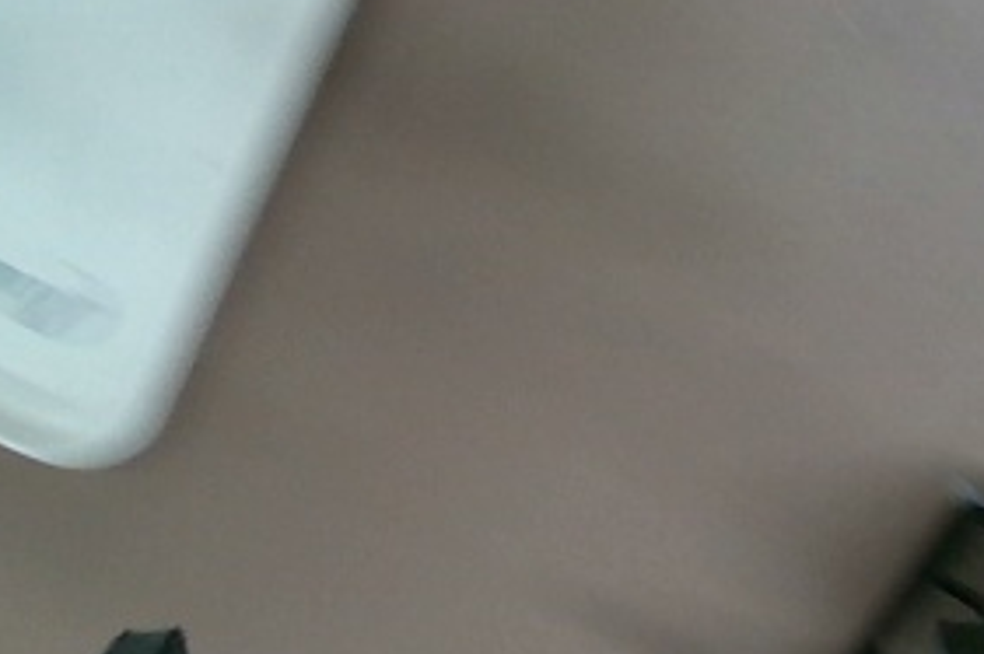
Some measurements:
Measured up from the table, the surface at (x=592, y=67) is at zero centimetres.
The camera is forty-two centimetres above the table.
